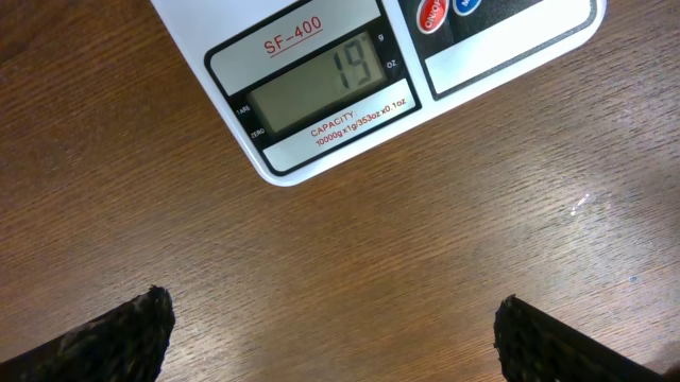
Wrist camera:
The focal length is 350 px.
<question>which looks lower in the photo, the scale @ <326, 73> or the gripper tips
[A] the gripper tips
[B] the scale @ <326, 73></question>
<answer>A</answer>
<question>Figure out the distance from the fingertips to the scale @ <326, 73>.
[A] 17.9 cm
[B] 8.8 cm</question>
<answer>B</answer>
